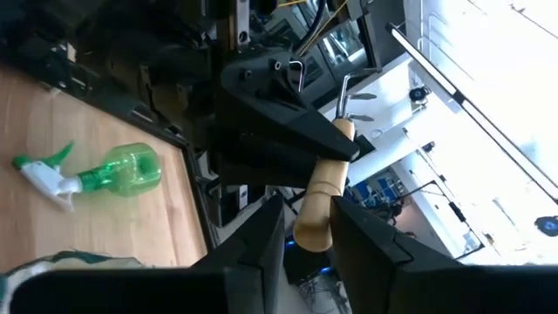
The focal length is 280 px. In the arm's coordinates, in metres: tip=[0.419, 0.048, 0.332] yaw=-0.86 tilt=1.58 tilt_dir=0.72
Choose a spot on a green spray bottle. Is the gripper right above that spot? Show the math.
Green spray bottle: pixel (114, 171)
Spot straight below the gripper: (295, 216)
Error right in the picture ≈ -0.081 m
Error up in the picture ≈ 0.311 m
Picture right, in the arm's axes = (cos(yaw), sin(yaw)) = (cos(-0.86), sin(-0.86)) = (0.652, -0.758)
Picture up, in the arm's axes = (-sin(yaw), cos(yaw)) = (0.758, 0.652)
Move = error right × picture right + error up × picture up = -0.081 × (0.652, -0.758) + 0.311 × (0.758, 0.652) = (0.183, 0.264) m
Goal = tip + move = (0.419, 0.048) + (0.183, 0.264) = (0.602, 0.312) m
Length of the move = √(0.183² + 0.264²) = 0.321 m
Lined up (within 0.02 m)? 0.321 ≥ 0.02, so no
